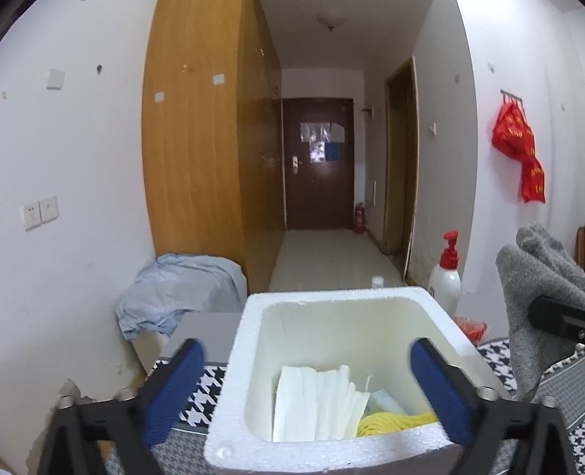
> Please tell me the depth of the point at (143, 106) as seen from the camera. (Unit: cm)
About 116.4 cm.
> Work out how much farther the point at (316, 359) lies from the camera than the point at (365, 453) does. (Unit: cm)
About 16.5 cm.
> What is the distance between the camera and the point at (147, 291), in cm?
About 108.4 cm.
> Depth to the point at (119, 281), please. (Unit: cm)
About 105.3 cm.
